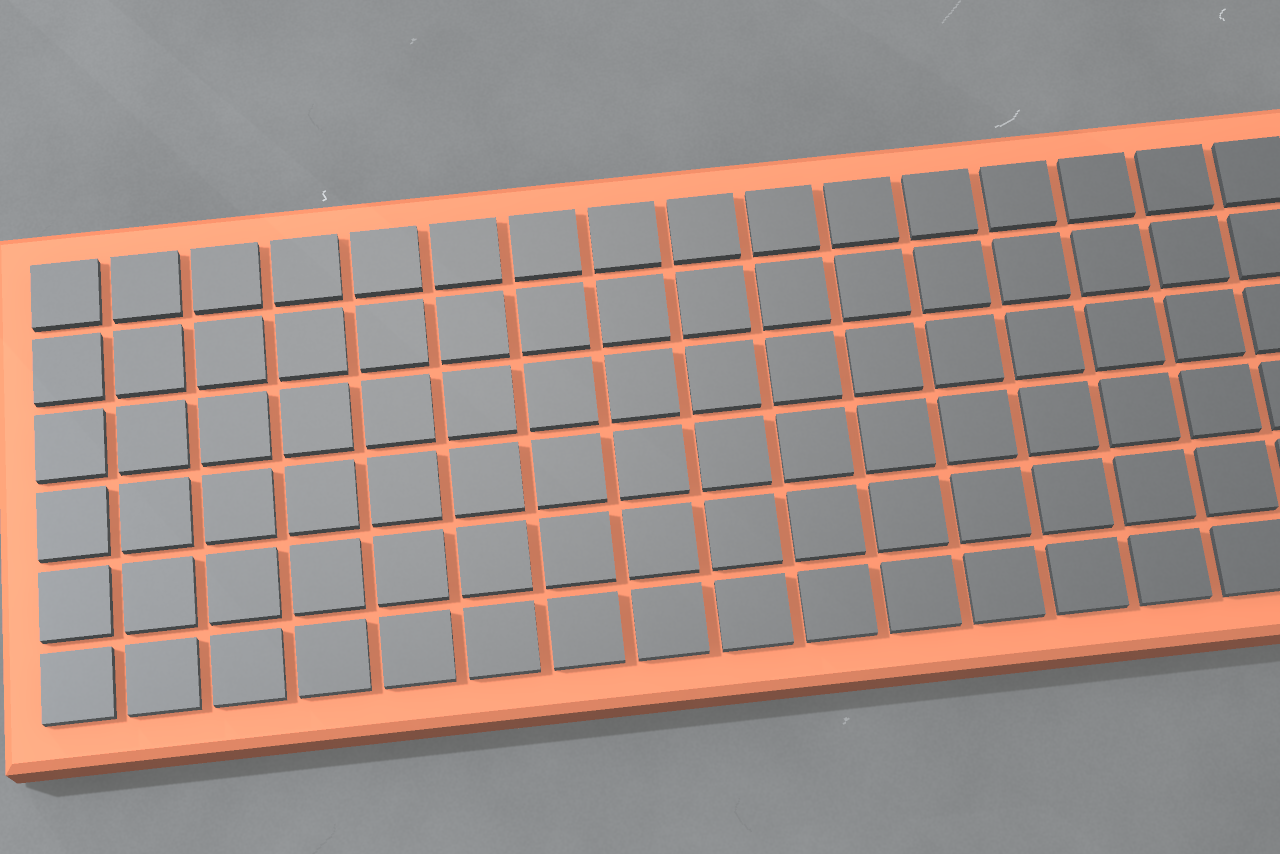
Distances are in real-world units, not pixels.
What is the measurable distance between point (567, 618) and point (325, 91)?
0.510 ft

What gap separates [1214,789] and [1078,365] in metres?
0.10

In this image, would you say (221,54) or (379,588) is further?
(221,54)

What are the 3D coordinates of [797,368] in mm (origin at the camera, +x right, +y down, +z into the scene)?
(37, -14, 533)

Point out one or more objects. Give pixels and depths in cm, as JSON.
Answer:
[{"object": "keyboard", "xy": [638, 444], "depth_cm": 52.7}]

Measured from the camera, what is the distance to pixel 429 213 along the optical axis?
1.804ft

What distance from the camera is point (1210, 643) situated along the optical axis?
20.37 inches

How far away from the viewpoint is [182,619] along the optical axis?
1.686 feet

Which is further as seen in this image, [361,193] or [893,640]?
[361,193]

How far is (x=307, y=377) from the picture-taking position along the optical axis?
53.5 cm

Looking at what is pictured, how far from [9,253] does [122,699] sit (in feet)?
0.37

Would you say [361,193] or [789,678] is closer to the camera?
[789,678]

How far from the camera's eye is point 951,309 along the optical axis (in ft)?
1.77

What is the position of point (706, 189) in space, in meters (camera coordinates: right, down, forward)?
(0.016, -0.057, 0.552)

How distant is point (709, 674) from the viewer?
512mm

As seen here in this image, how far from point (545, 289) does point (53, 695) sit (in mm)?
146

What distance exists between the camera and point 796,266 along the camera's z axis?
0.54 metres

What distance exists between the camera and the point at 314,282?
0.54 m
